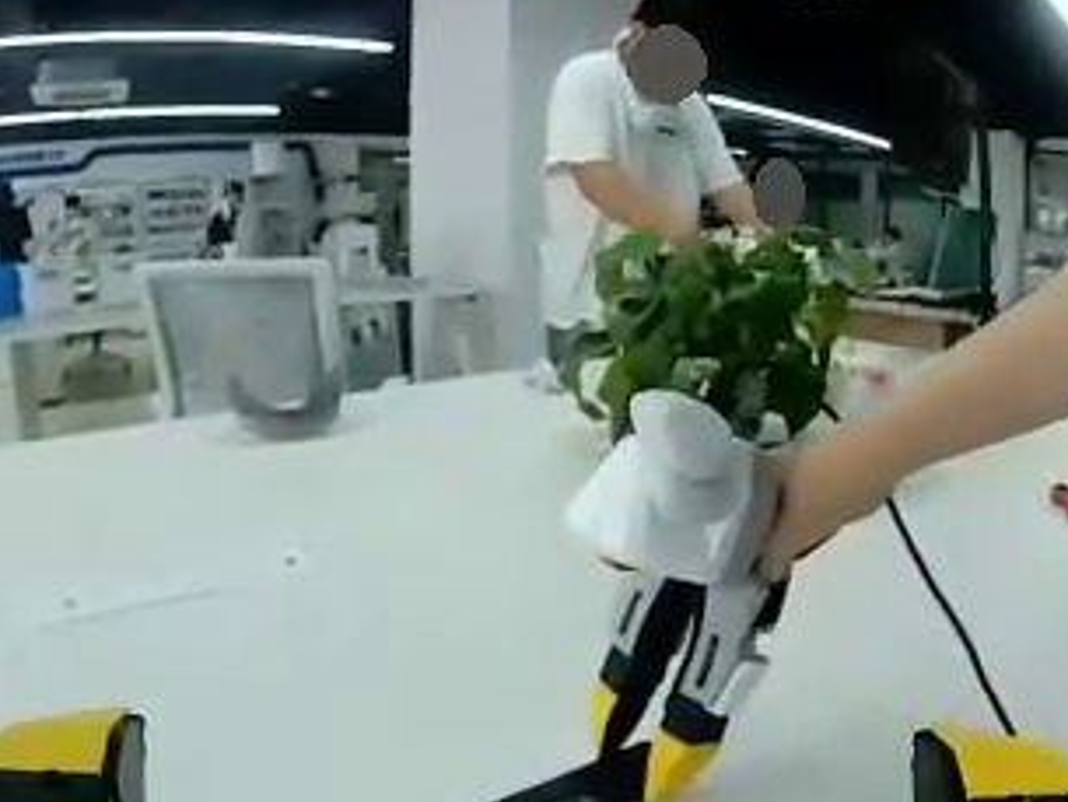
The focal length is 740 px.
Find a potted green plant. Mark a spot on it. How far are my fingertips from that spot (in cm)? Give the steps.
Where the fingertips would meet: pixel (525, 655), depth ≈ 12.4 cm
Potted green plant: pixel (730, 320), depth ≈ 80.2 cm
Forward = object depth - fingertip depth = 80.2 - 12.4 = 67.8 cm
Right of the fingertips ≈ 21.3 cm
Down from the fingertips ≈ -10.6 cm
Total distance = √(forward² + right² + down²) = √(67.8² + 21.3² + (-10.6)²) = 71.9 cm
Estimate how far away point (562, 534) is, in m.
0.684
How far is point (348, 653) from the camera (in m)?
0.476
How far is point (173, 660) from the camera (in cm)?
44.3
